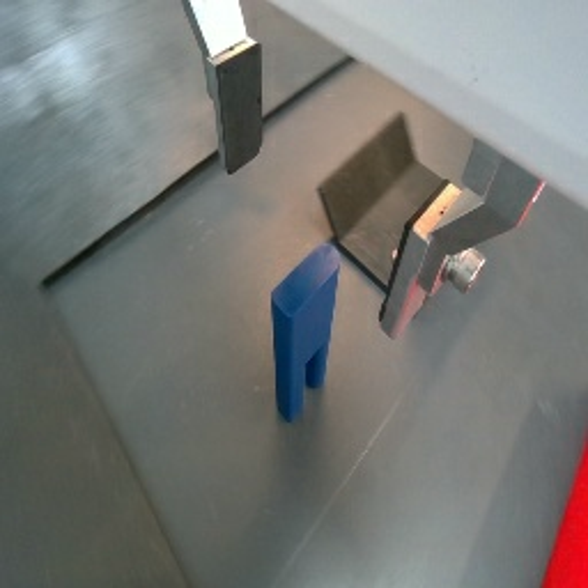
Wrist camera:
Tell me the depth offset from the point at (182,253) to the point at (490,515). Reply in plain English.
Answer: -0.097 m, approximately.
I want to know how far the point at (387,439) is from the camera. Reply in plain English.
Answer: I'd say 0.243 m.
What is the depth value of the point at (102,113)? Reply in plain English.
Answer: Looks like 0.313 m.
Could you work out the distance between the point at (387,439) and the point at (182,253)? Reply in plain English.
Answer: Estimated: 0.203 m.
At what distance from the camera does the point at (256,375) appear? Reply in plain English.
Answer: The point at (256,375) sits about 0.265 m away.
